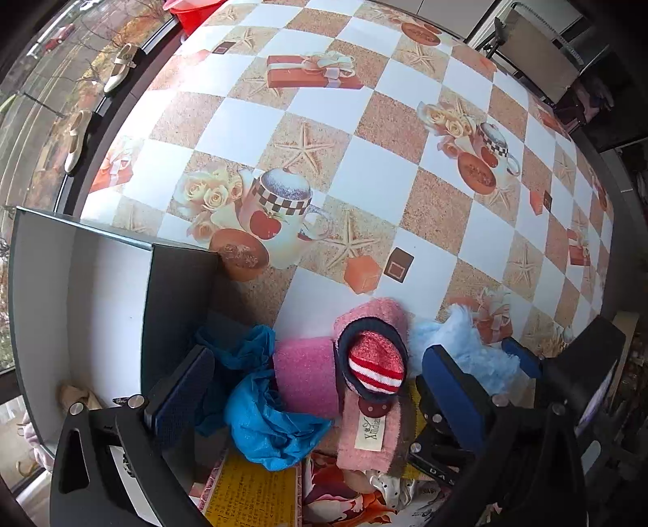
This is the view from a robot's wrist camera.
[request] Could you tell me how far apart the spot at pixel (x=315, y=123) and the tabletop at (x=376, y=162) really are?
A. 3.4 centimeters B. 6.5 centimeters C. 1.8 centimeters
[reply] B. 6.5 centimeters
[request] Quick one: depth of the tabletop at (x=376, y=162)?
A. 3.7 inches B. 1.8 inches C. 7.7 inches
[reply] C. 7.7 inches
